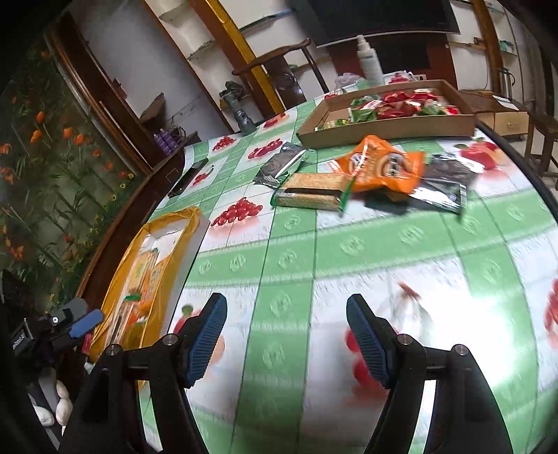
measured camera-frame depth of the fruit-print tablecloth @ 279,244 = 242 mm
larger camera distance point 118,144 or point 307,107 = point 118,144
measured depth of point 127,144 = 1096 mm
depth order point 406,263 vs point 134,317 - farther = point 134,317
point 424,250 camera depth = 159 mm
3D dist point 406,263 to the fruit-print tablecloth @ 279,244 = 137 mm
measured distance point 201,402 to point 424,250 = 252 mm
